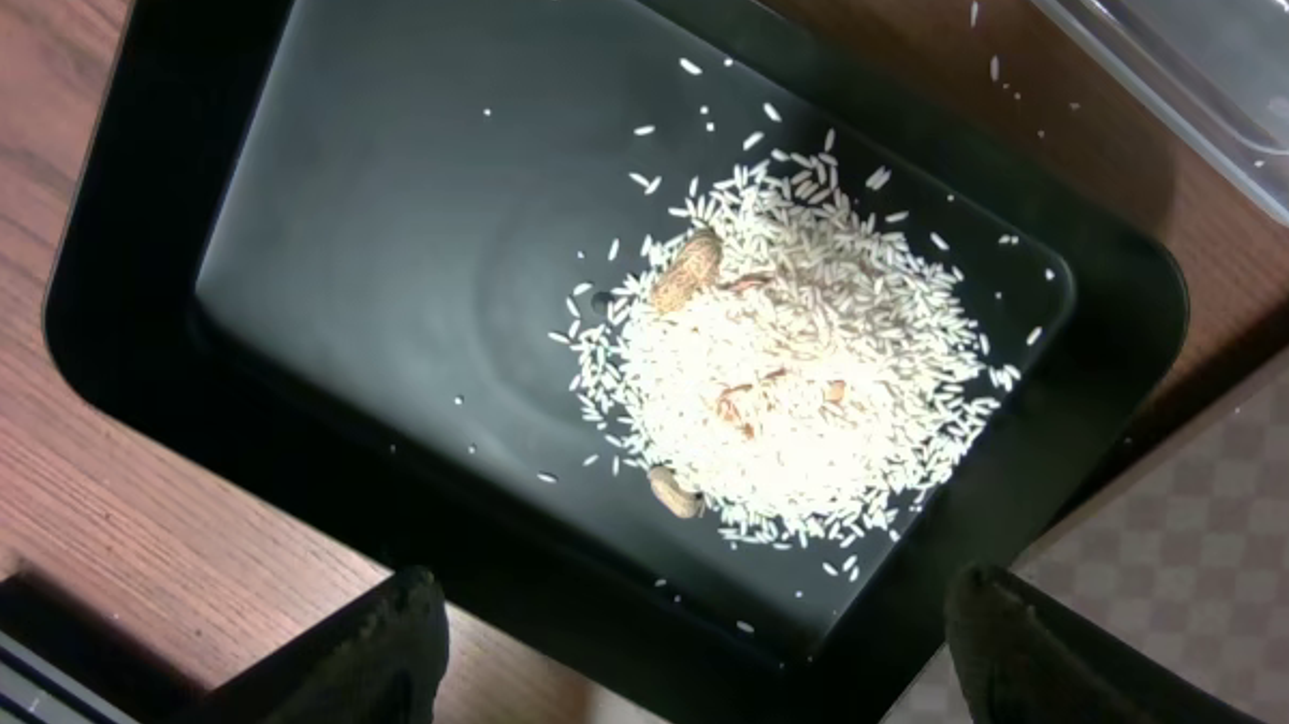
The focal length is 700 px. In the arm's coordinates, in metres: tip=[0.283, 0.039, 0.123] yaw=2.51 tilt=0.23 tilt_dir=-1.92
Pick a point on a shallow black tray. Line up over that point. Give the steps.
Shallow black tray: at (149, 357)
Spot straight below the gripper: (714, 372)
Error right in the picture ≈ -0.182 m
Error up in the picture ≈ 0.000 m
Picture right, in the arm's axes = (cos(yaw), sin(yaw)) = (cos(2.51), sin(2.51)) = (-0.807, 0.590)
Picture up, in the arm's axes = (-sin(yaw), cos(yaw)) = (-0.590, -0.807)
Move = error right × picture right + error up × picture up = -0.182 × (-0.807, 0.590) + 0.000 × (-0.590, -0.807) = (0.147, -0.107) m
Target = tip + move = (0.283, 0.039) + (0.147, -0.107) = (0.430, -0.068) m
Distance to move = √(0.147² + (-0.107)²) = 0.182 m
Lined up before moving (within 0.02 m)? 0.182 ≥ 0.02, so no
